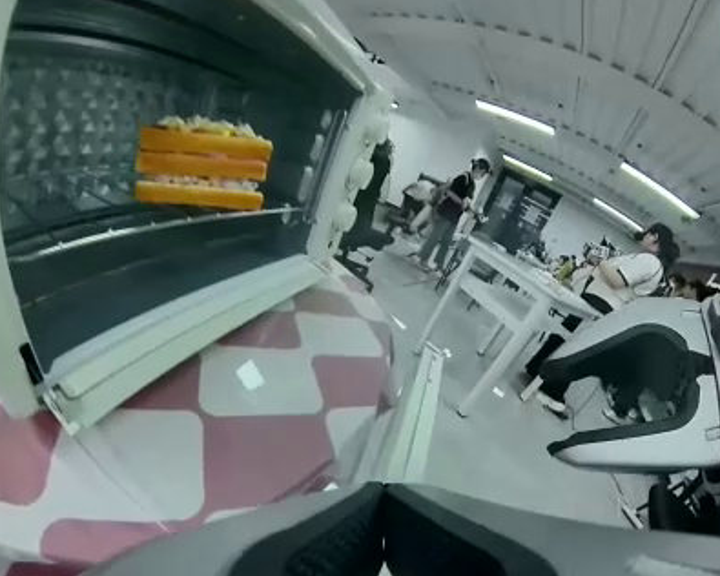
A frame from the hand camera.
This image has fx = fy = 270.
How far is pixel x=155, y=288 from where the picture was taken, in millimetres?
It's about 184 mm away.
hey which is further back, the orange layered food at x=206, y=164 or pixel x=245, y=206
It would be pixel x=245, y=206.
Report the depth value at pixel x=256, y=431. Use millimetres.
Somewhere near 167 mm.
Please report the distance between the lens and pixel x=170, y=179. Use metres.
I'd say 0.202 m.
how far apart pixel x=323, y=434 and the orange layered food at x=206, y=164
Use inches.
Around 9.3 in, point to point.
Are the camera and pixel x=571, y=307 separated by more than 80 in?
No
